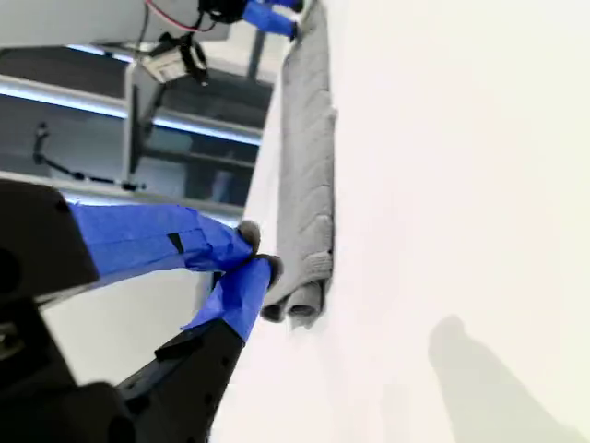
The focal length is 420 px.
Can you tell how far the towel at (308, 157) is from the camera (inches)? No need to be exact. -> 13 inches
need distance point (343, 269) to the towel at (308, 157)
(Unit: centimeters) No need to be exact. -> 12 centimeters
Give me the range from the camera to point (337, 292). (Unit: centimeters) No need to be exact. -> 25 centimeters
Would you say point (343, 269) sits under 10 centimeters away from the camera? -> nope
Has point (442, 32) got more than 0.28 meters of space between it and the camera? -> nope
